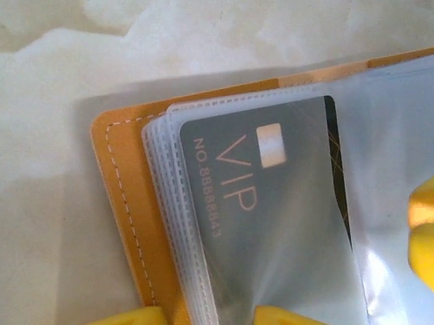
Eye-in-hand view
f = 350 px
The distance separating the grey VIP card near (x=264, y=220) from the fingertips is 32mm.
